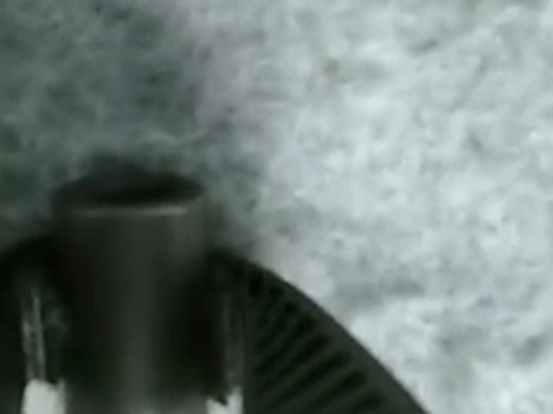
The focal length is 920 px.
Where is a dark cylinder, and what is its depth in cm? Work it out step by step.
Pixel: (132, 232)
Edges: (71, 339), (210, 328)
Size in pixels = √((210 - 71)² + (339 - 328)²) = 139 px
Physical size ≈ 1.6 cm
Depth = focal length · physical size / size in pixels = 920 · 1.6 / 139 = 10.6 cm
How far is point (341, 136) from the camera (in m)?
0.12
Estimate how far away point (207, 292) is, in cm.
10.6
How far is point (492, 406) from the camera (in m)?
0.12
